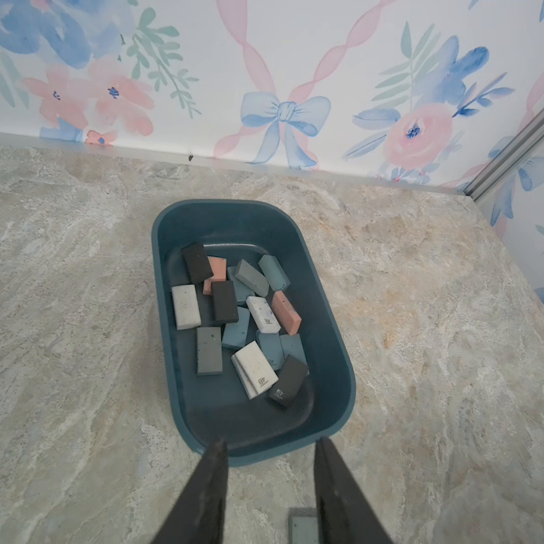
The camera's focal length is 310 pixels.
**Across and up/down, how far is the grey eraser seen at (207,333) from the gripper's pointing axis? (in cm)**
7 left; 10 down

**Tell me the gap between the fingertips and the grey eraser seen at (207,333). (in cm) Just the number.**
23

